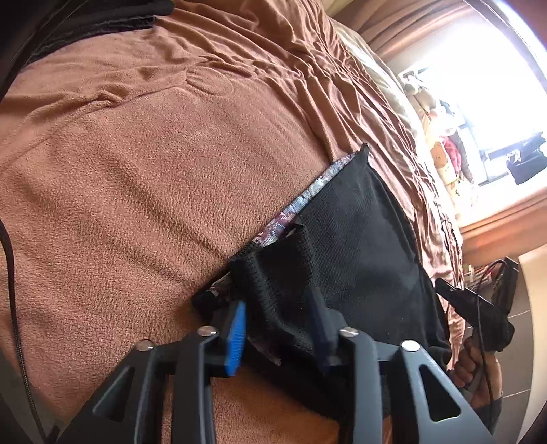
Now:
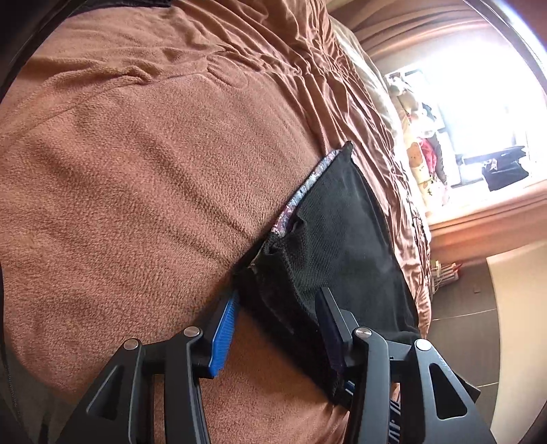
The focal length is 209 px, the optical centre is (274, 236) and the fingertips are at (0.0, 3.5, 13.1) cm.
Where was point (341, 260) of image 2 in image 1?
[353, 273]
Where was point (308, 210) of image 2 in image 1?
[312, 218]
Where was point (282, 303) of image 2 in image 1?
[262, 328]
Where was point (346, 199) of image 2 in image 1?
[361, 206]
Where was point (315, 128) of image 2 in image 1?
[318, 131]
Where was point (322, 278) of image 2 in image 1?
[329, 294]
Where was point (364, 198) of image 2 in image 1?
[385, 204]
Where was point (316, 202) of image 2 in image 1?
[322, 209]
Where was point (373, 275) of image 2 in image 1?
[395, 288]
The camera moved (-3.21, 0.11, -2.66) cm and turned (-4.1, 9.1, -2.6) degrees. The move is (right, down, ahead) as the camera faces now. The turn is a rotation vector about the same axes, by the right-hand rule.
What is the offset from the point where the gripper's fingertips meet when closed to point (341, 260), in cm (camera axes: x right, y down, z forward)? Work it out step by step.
Match in image 1: (353, 273)
Lens distortion: small
With the camera's turn undone = (353, 273) rotated by (4.1, -9.1, 2.6) degrees = (315, 259)
Shift in x = 315 - 341 = -26 px
Pixels from centre = 315 - 274 = 41 px
Depth = (focal length · move right - pixels from centre · move ahead) / shift = (209 · (-3.21) - 41 · (-2.66)) / (-26) = (-670.89 - (-109.06)) / (-26) = -561.83 / (-26) = 21.6 cm
Right of the camera ≈ 7.2 cm
Down from the camera ≈ 2.6 cm
Offset = (right, down, depth) - fingertips = (7.2, 2.6, 21.6) - (0.0, 3.5, 13.1) = (7.2, -0.9, 8.5) cm
Between the fingers? no
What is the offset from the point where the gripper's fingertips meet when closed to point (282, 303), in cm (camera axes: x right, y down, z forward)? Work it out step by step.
Match in image 1: (262, 328)
Lens distortion: small
With the camera's turn undone = (262, 328) rotated by (4.1, -9.1, 2.6) degrees = (225, 311)
Shift in x = 225 - 282 = -57 px
Pixels from centre = 225 - 274 = -49 px
Depth = (focal length · move right - pixels from centre · move ahead) / shift = (209 · (-3.21) - (-49) · (-2.66)) / (-57) = (-670.89 - 130.34) / (-57) = -801.23 / (-57) = 14.1 cm
Right of the camera = (x - centre x) · depth / focal length = (282 - 274) · 14.1 / 209 = 0.5 cm
Down from the camera = (y - centre y) · depth / focal length = (303 - 236) · 14.1 / 209 = 4.5 cm
Offset = (right, down, depth) - fingertips = (0.5, 4.5, 14.1) - (0.0, 3.5, 13.1) = (0.5, 1.0, 1.0) cm
Between the fingers? maybe
